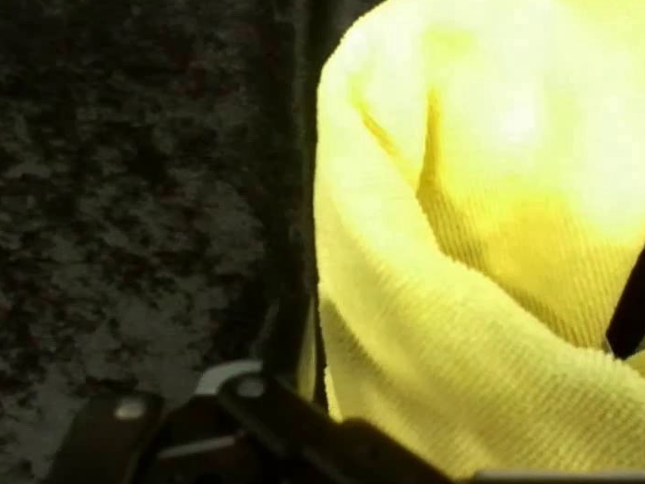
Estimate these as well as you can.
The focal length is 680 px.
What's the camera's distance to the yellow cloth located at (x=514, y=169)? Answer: 7.4 in.
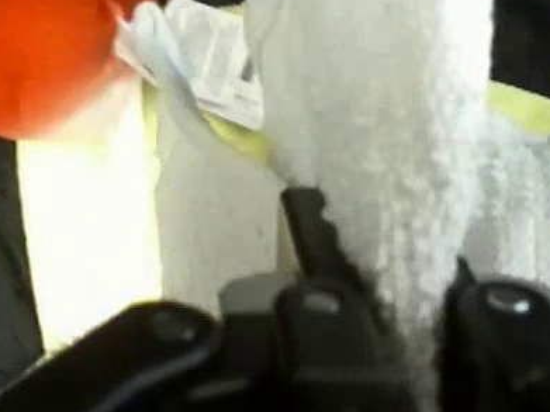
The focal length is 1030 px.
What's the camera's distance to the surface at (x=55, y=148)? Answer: 14.5 in.
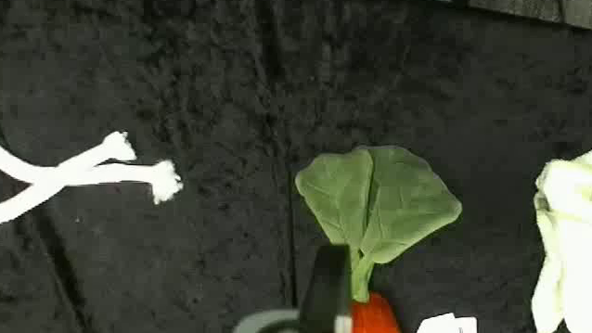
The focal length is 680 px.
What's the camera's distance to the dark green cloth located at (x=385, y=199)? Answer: 19.8 in.
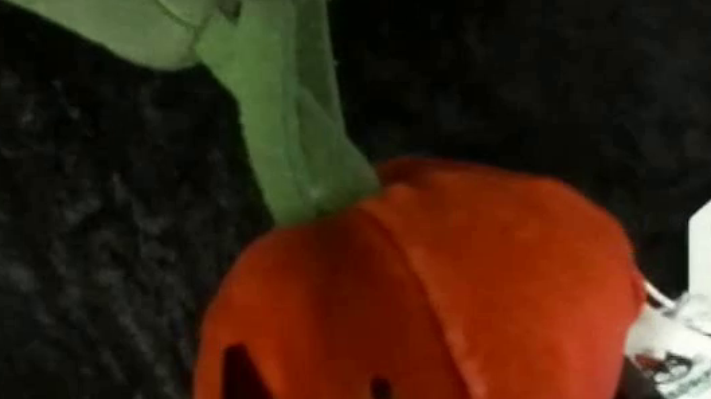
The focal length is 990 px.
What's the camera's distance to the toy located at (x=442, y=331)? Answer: 5.2 in.
